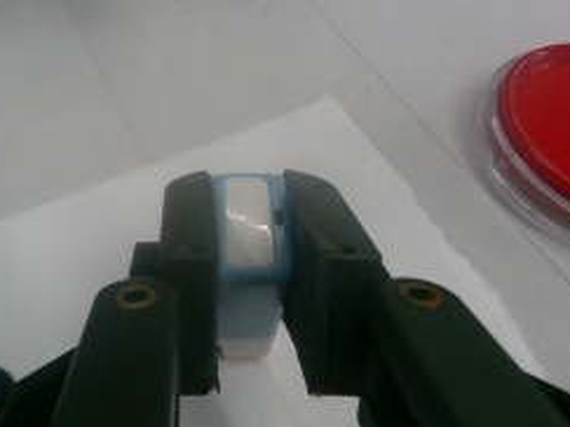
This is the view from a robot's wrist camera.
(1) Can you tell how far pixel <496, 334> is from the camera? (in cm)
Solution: 14.7 centimeters
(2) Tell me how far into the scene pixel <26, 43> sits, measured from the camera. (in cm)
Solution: 17.3 centimeters
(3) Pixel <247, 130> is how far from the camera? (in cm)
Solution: 16.9 centimeters
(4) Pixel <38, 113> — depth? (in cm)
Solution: 15.8 centimeters
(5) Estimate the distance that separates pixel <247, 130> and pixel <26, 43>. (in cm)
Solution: 9.0 centimeters
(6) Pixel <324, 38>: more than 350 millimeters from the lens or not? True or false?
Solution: false
